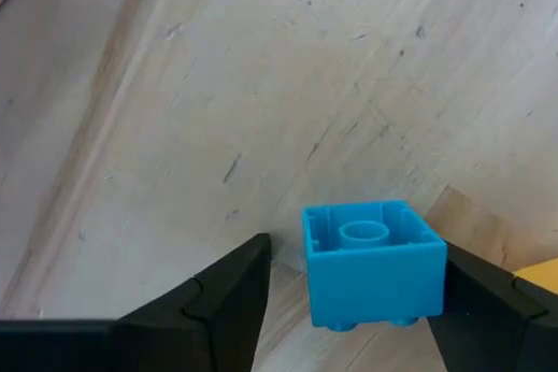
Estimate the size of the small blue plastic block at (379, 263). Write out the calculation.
Real size ≈ 3.0 cm
Edge pixels: (308, 270), (445, 258)
Size in pixels = √((445 − 308)² + (270 − 258)²) = 138 px
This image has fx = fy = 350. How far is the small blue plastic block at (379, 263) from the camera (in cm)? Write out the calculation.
Distance = focal length × real size ÷ size in pixels = 350 × 3.0 ÷ 138 = 7.6 cm
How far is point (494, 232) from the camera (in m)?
0.11
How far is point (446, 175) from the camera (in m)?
0.11
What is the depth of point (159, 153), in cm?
9.8
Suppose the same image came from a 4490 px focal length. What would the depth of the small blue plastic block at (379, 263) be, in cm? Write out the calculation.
Distance = focal length × real size ÷ size in pixels = 4490 × 3.0 ÷ 138 = 97.6 cm
